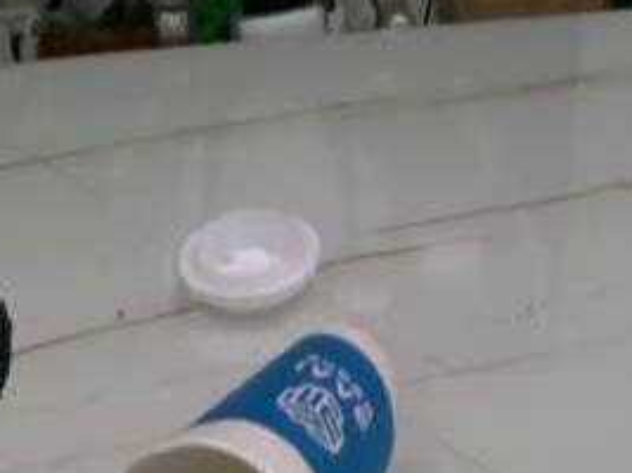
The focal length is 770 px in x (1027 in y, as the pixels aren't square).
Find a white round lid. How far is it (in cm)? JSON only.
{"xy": [252, 254], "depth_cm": 54.2}
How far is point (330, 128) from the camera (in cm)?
70.6
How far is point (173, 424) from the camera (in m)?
0.407
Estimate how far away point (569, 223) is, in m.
0.527
